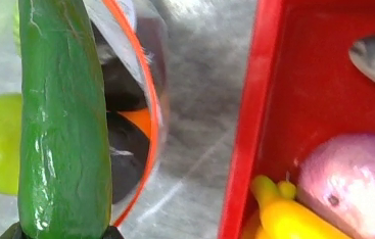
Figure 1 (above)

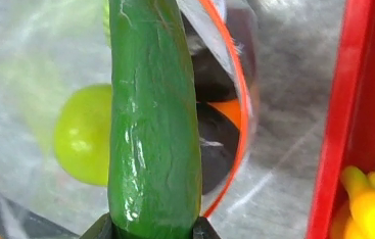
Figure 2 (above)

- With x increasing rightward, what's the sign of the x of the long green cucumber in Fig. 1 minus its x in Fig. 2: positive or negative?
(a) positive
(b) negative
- b
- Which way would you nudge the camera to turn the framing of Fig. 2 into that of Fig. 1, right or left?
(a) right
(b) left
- a
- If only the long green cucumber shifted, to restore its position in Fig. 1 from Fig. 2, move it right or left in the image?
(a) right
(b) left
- b
